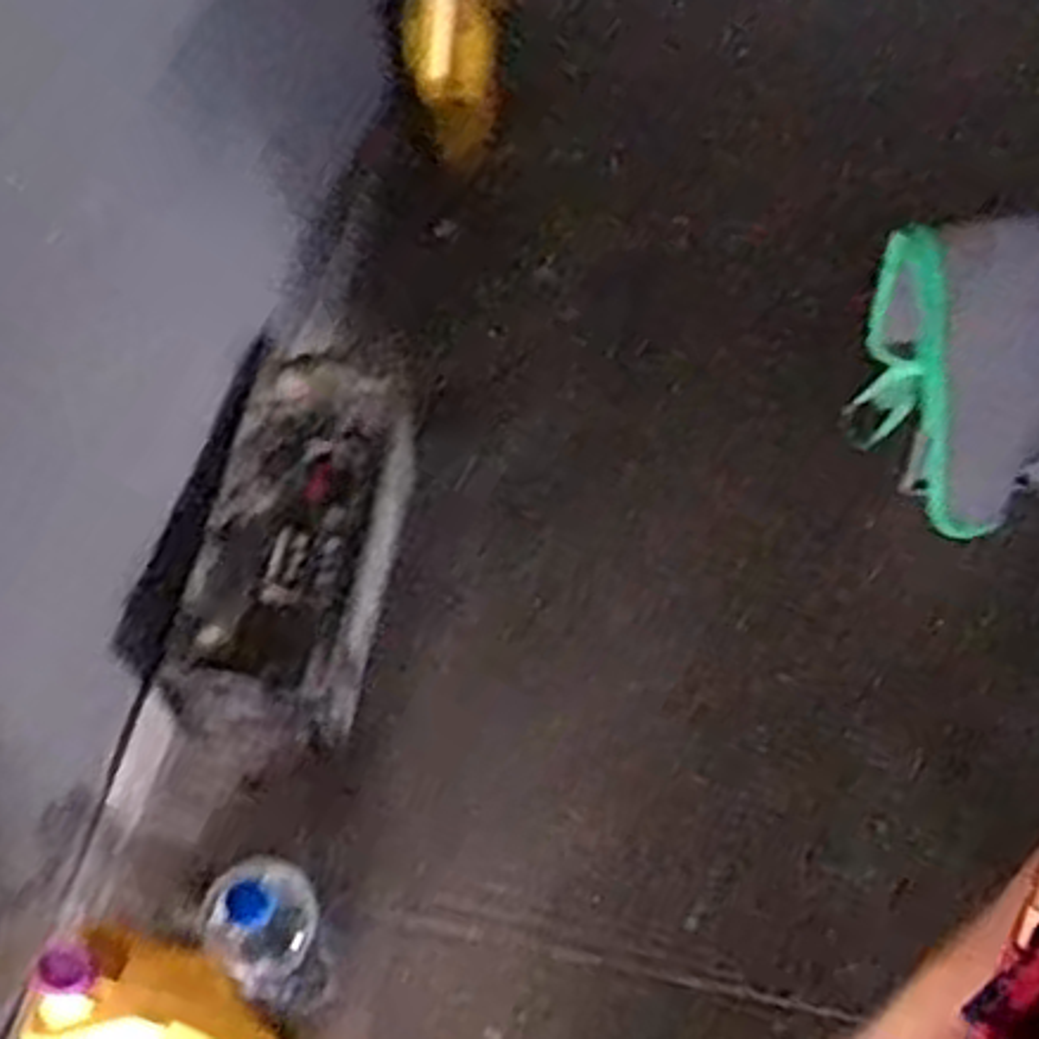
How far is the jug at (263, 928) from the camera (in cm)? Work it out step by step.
Opposite edges: (271, 856), (272, 1015)
Physical size ≈ 15.5 cm
Apparent size = √((272 - 271)² + (1015 - 856)²) = 159 px
Focal length ≈ 1420 px
Depth = focal length × physical size / apparent size = 1420 × 15.5 / 159 = 138.4 cm
